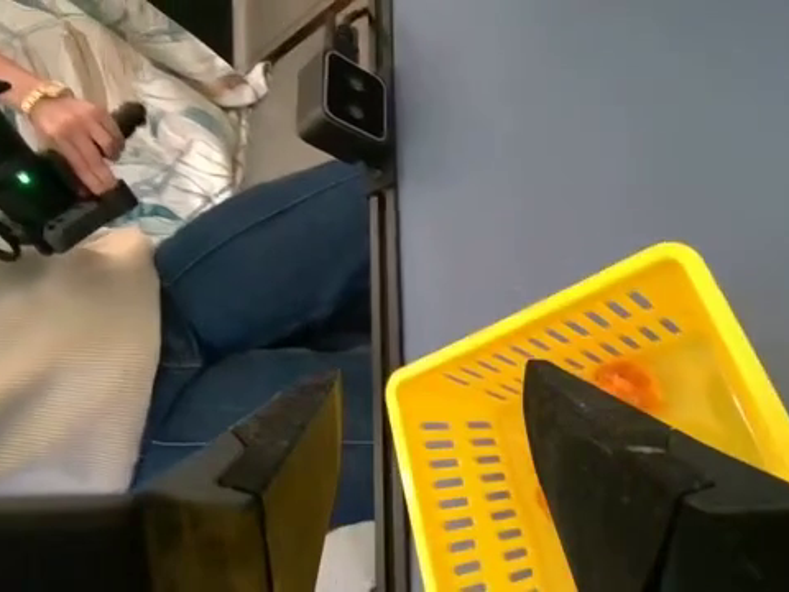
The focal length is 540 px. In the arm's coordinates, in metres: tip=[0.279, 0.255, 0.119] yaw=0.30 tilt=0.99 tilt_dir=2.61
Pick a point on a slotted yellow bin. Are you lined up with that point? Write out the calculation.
Slotted yellow bin: at (636, 329)
Spot straight below the gripper: (656, 420)
Offset right in the image ≈ 0.007 m (measured in the arm's xy plane; from this camera angle, the point appears left of the landing spot)
Offset up in the image ≈ 0.028 m
Image right, in the arm's axes = (cos(yaw), sin(yaw)) = (cos(0.30), sin(0.30)) = (0.955, 0.296)
Image up, in the arm's axes = (-sin(yaw), cos(yaw)) = (-0.296, 0.955)
Move = offset right * image right + offset up * image up = 0.007 * (0.955, 0.296) + 0.028 * (-0.296, 0.955) = (-0.002, 0.029) m
Target = tip + move = (0.279, 0.255) + (-0.002, 0.029) = (0.277, 0.284) m
Distance to move = sqrt((-0.002)^2 + 0.029^2) = 0.029 m
Lined up (within 0.02 m)? 0.029 >= 0.02, so no
